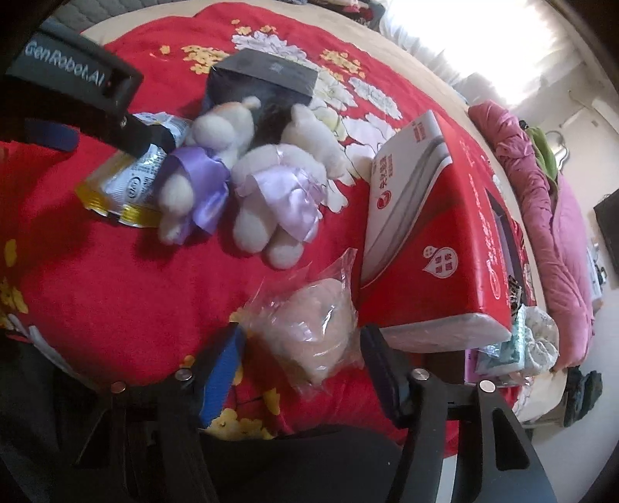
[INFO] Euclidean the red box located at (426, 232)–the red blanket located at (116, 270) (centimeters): 17.1
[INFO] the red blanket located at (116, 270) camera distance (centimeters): 9.8
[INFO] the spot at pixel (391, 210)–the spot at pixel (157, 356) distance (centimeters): 16.9
